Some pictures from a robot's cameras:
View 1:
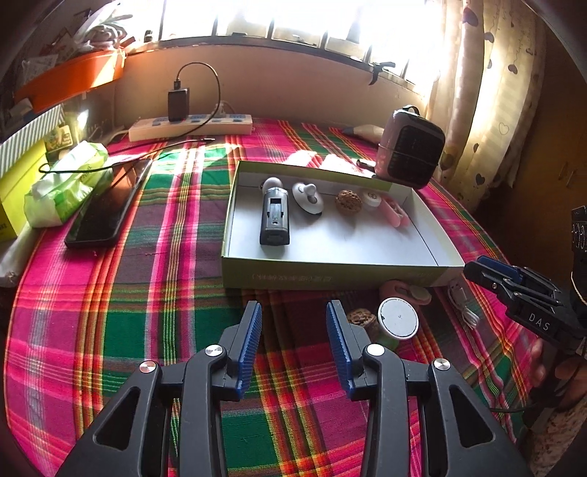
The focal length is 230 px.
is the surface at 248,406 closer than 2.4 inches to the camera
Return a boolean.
False
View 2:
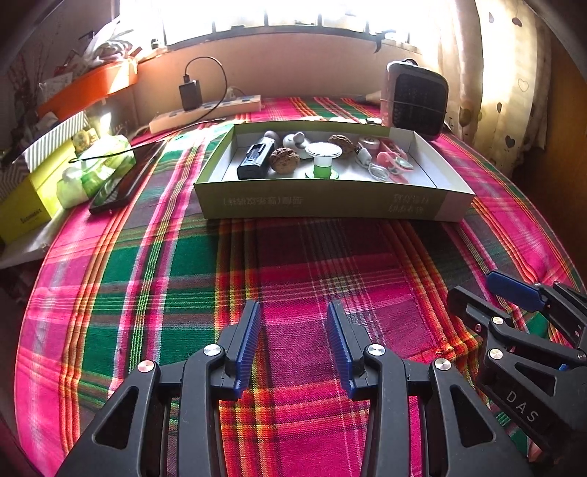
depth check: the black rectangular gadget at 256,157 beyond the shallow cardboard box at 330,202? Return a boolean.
True
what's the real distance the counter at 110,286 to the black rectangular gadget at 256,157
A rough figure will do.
Approximately 7 inches
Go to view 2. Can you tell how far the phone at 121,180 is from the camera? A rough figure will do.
Approximately 10 inches
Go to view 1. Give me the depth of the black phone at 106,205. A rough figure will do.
Approximately 8 inches
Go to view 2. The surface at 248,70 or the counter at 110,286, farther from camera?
The surface at 248,70
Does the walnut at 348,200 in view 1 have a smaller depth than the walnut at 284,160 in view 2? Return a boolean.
False
